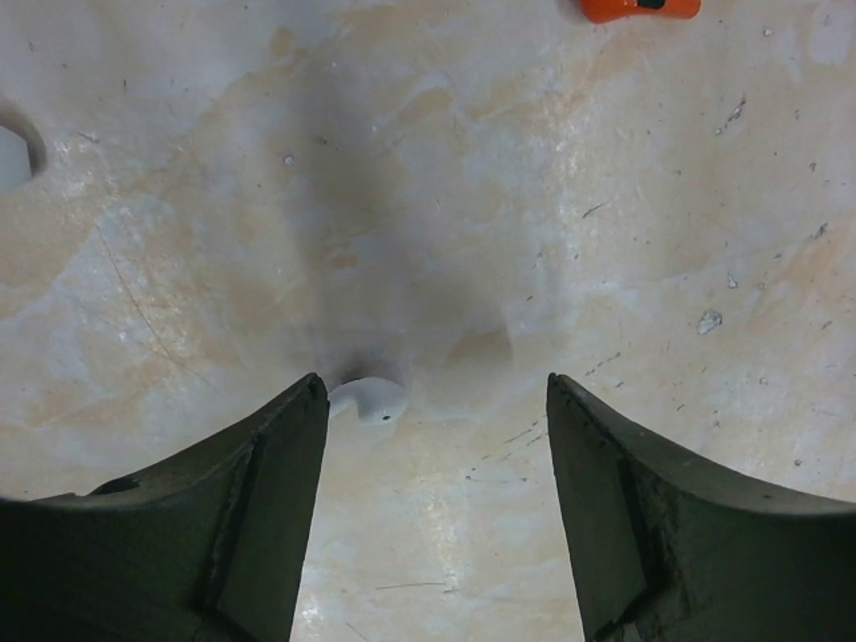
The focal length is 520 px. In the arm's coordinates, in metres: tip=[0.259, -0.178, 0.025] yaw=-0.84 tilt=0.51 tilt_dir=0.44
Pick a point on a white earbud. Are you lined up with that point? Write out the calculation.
White earbud: at (379, 397)
Going straight down, the gripper lands at: (431, 368)
Error right in the image ≈ -0.017 m
Error up in the image ≈ -0.008 m
Image right, in the arm's axes = (cos(yaw), sin(yaw)) = (cos(-0.84), sin(-0.84)) = (0.667, -0.745)
Image up, in the arm's axes = (-sin(yaw), cos(yaw)) = (0.745, 0.667)
Move = error right · image right + error up · image up = -0.017 · (0.667, -0.745) + (-0.008) · (0.745, 0.667) = (-0.017, 0.007) m
New position = tip + move = (0.259, -0.178) + (-0.017, 0.007) = (0.242, -0.171) m
Length of the move = √((-0.017)² + 0.007²) = 0.018 m
Lined up (within 0.02 m)? 0.018 < 0.02, so yes
